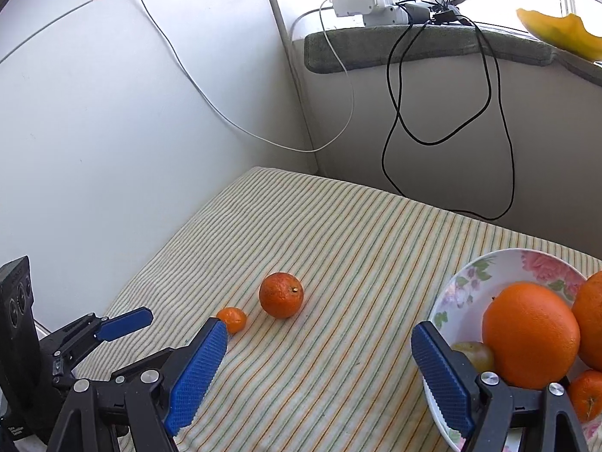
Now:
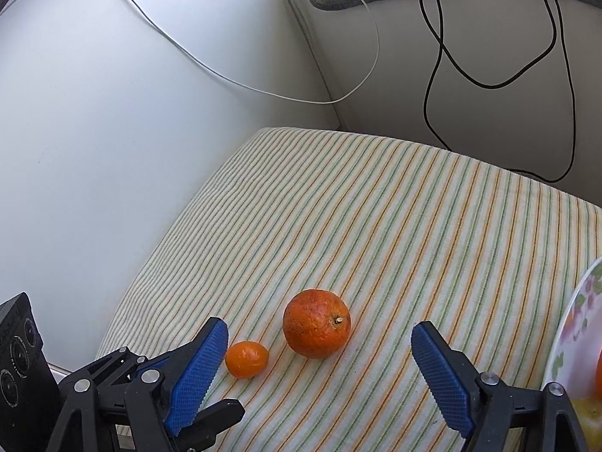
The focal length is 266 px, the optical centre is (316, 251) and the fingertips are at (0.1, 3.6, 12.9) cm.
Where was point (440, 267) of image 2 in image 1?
[367, 265]
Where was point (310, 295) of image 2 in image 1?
[279, 273]
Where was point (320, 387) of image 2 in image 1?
[281, 339]
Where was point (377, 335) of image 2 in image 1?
[321, 306]
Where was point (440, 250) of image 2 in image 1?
[369, 254]
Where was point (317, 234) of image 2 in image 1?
[288, 242]
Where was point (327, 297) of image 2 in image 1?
[289, 277]
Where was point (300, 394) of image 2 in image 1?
[267, 343]
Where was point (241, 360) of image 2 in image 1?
[227, 317]
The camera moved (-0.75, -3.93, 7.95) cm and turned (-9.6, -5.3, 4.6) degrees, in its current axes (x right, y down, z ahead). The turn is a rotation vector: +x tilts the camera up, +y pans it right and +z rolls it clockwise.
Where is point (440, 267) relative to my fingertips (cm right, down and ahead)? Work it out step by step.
Same point in image 1: (367, 265)
Lens distortion: small
Corrected for the turn = (367, 265) rotated by (9.6, 5.3, -4.6) degrees = (393, 215)
Disparity in y = 215 - 267 = -52 px
Pixels from centre = 215 - 251 = -36 px
Depth = (focal length * move down - pixels from centre * move ahead) / disparity = (266 * (-3.93) - (-36) * 7.95) / (-52) = (-1045.38 - (-286.2)) / (-52) = -759.18 / (-52) = 14.6 cm
Right of the camera ≈ 7.3 cm
Down from the camera ≈ 0.9 cm
Offset = (right, down, depth) - fingertips = (7.3, 0.9, 14.6) - (0.1, 3.6, 12.9) = (7.2, -2.7, 1.7) cm
Between the fingers? no
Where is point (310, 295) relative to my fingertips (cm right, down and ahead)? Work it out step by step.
Same point in image 1: (279, 273)
Lens distortion: small
Corrected for the turn = (279, 273) rotated by (9.6, 5.3, -4.6) degrees = (304, 230)
Disparity in y = 230 - 295 = -65 px
Pixels from centre = 230 - 251 = -21 px
Depth = (focal length * move down - pixels from centre * move ahead) / disparity = (266 * (-3.93) - (-21) * 7.95) / (-65) = (-1045.38 - (-166.95)) / (-65) = -878.43 / (-65) = 13.5 cm
Right of the camera = (x - centre x) * depth / focal length = (310 - 316) * 13.5 / 266 = -0.3 cm
Down from the camera = (y - centre y) * depth / focal length = (295 - 251) * 13.5 / 266 = 2.2 cm
Offset = (right, down, depth) - fingertips = (-0.3, 2.2, 13.5) - (0.1, 3.6, 12.9) = (-0.4, -1.4, 0.6) cm
Between the fingers? maybe
